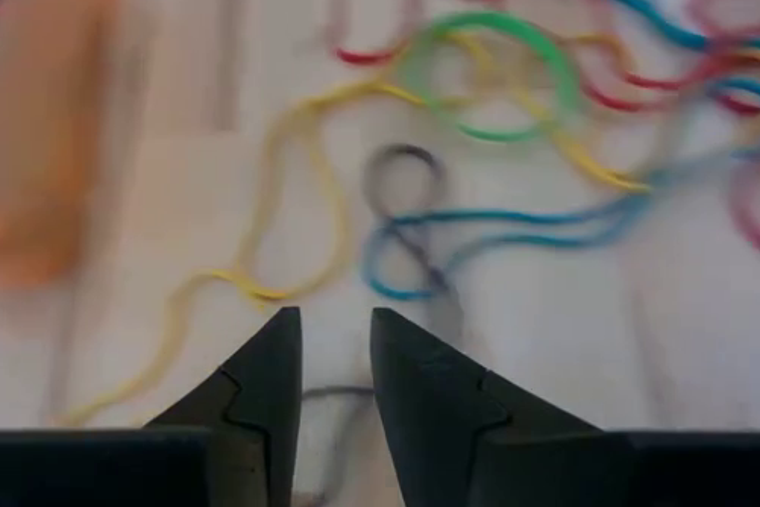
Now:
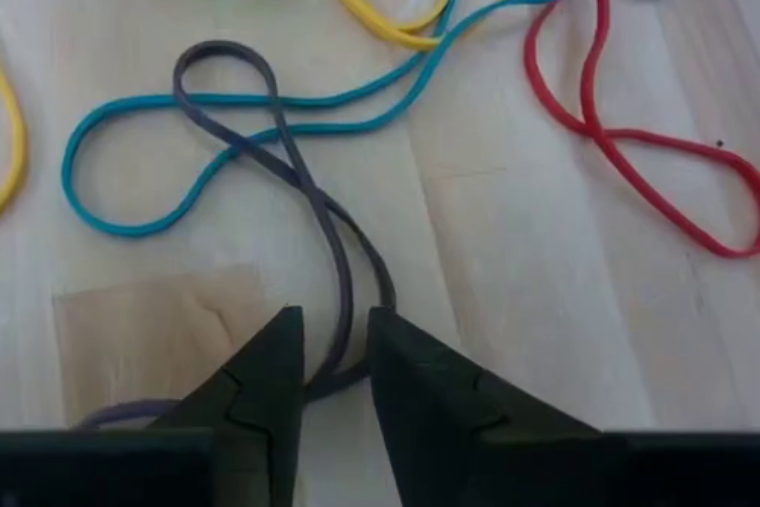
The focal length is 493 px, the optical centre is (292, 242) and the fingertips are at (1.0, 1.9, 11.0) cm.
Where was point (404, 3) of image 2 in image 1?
[615, 157]
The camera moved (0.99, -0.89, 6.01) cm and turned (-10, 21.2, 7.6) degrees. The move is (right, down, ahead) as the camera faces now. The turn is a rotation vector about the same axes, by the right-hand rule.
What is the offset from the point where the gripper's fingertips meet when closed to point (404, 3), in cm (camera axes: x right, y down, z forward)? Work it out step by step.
Match in image 1: (615, 157)
Lens distortion: small
Corrected for the turn = (615, 157) rotated by (10, -21.2, -7.6) degrees = (389, 56)
Shift in y = 56 − 3 = 53 px
Pixels from centre = 56 − 242 = -186 px
Depth = (focal length × move down − pixels from centre × move ahead) / shift = (493 × (-0.89) − (-186) × 6.01) / 53 = (-438.77 − (-1117.86)) / 53 = 679.09 / 53 = 12.8 cm
Right of the camera = (x − centre x) × depth / focal length = (404 − 292) × 12.8 / 493 = 2.9 cm
Down from the camera = (y − centre y) × depth / focal length = (3 − 242) × 12.8 / 493 = -6.2 cm
From the fingertips = (right, down, depth) − fingertips = (2.9, -6.2, 12.8) − (1.0, 1.9, 11.0) = (1.9, -8.1, 1.8) cm
Between the fingers? no
